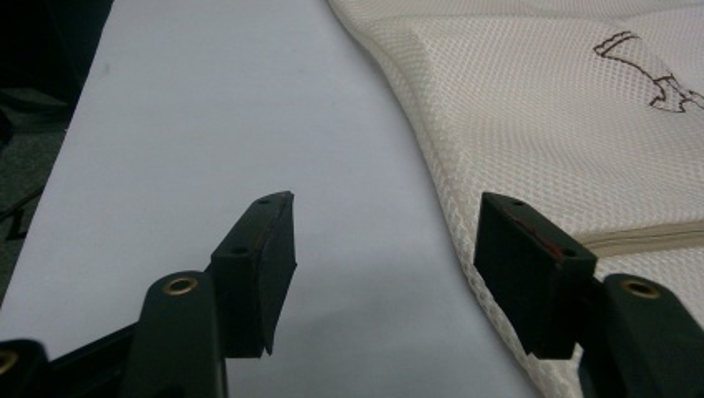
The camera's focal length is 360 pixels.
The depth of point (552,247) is 7.3 cm.
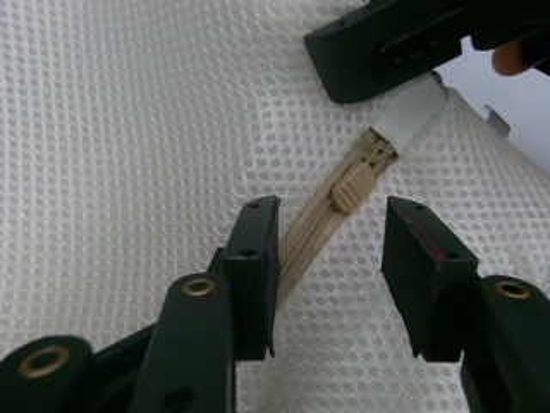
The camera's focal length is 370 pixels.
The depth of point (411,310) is 8.1 cm.
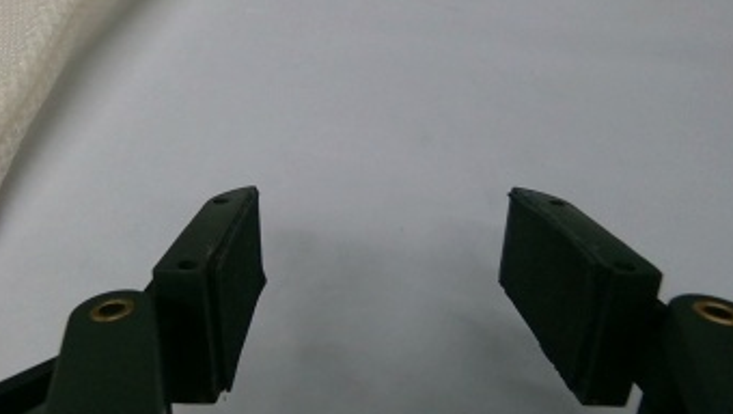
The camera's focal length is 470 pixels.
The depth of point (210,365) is 7.0 cm.
